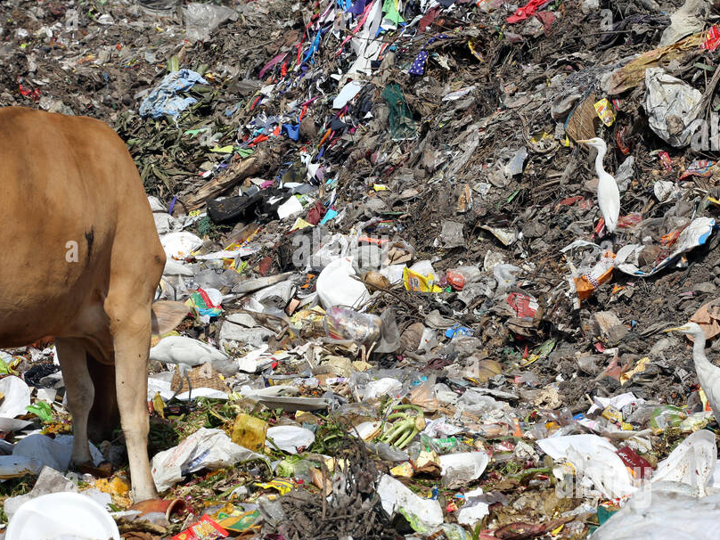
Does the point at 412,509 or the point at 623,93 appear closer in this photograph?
the point at 412,509

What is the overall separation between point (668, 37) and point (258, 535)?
6.74 m

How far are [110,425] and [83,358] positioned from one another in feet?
1.57

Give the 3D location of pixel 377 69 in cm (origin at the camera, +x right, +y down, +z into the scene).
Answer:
(21, -241, 1170)

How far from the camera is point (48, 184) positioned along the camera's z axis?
14.8 feet

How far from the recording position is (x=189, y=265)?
9472mm

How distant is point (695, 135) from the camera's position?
26.4ft

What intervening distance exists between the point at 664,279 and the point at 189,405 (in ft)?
11.6

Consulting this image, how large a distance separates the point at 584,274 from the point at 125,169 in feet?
12.4

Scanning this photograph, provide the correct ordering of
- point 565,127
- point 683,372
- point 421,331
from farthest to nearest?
point 565,127, point 421,331, point 683,372

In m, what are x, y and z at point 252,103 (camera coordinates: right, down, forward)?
(-1.48, -2.29, 13.34)

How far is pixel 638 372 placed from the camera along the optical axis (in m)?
6.24

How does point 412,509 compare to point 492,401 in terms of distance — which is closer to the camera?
point 412,509

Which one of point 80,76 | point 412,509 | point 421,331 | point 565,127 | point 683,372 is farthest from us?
point 80,76

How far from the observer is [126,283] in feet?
16.1

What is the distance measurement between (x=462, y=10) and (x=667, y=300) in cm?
588

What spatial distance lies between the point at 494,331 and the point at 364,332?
0.98 m

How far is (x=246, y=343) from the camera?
7.43 m

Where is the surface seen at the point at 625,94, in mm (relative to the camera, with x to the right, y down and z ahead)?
(2323, -1536, 8520)

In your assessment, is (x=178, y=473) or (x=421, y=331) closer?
(x=178, y=473)

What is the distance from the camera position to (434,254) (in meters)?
8.55

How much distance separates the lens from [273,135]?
12.3 m

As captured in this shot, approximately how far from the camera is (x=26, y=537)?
4008mm
